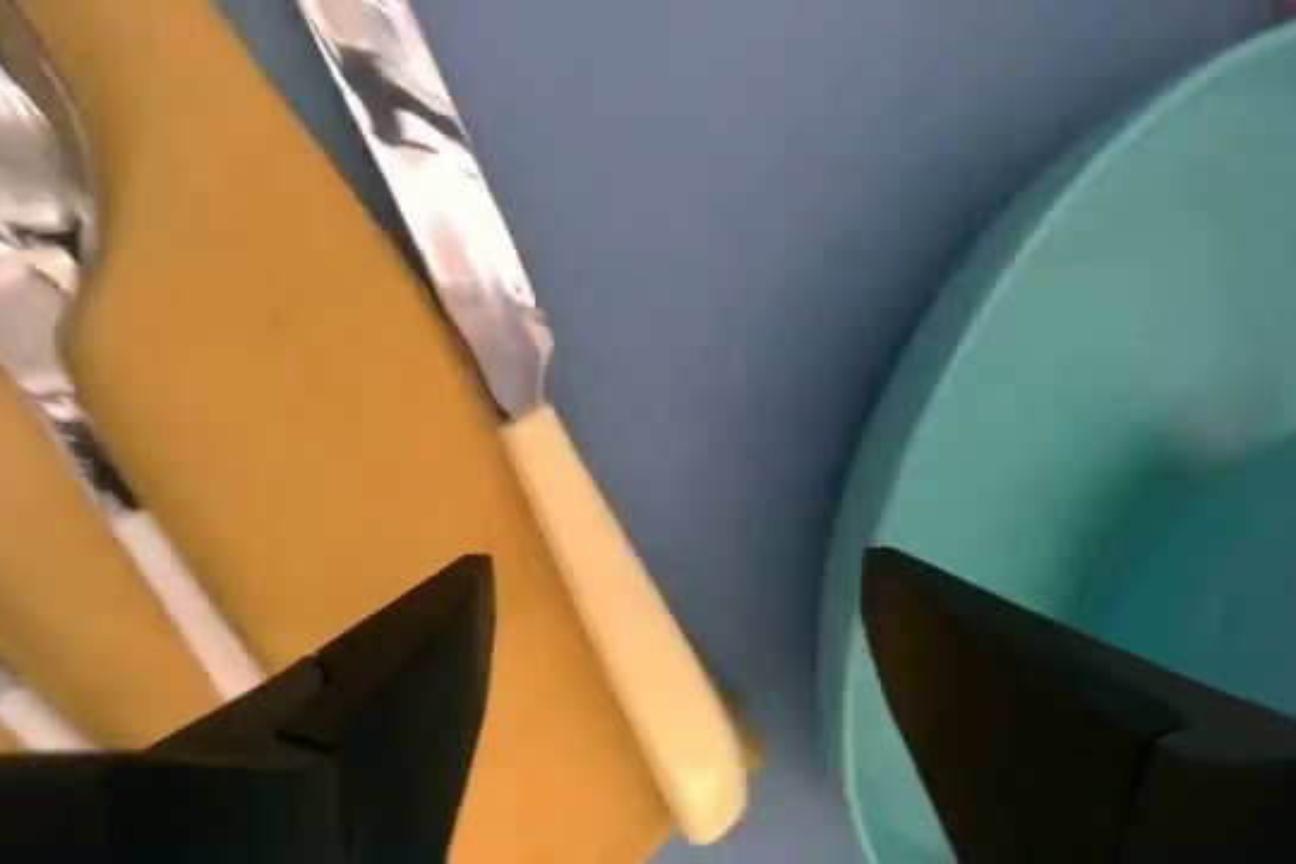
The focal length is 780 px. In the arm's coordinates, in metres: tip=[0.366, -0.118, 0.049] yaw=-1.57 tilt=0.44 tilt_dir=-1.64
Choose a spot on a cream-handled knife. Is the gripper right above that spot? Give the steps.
Cream-handled knife: pixel (594, 577)
Spot straight below the gripper: (579, 487)
Error right in the picture ~ 0.001 m
Error up in the picture ~ -0.017 m
Picture right, in the arm's axes = (cos(yaw), sin(yaw)) = (cos(-1.57), sin(-1.57)) = (0.001, -1.000)
Picture up, in the arm's axes = (-sin(yaw), cos(yaw)) = (1.000, 0.001)
Move = error right * picture right + error up * picture up = 0.001 * (0.001, -1.000) + (-0.017) * (1.000, 0.001) = (-0.017, -0.001) m
Target = tip + move = (0.366, -0.118) + (-0.017, -0.001) = (0.349, -0.119) m
Length of the move = sqrt((-0.017)**2 + (-0.001)**2) = 0.017 m
Lined up (within 0.02 m)? 0.017 < 0.02, so yes
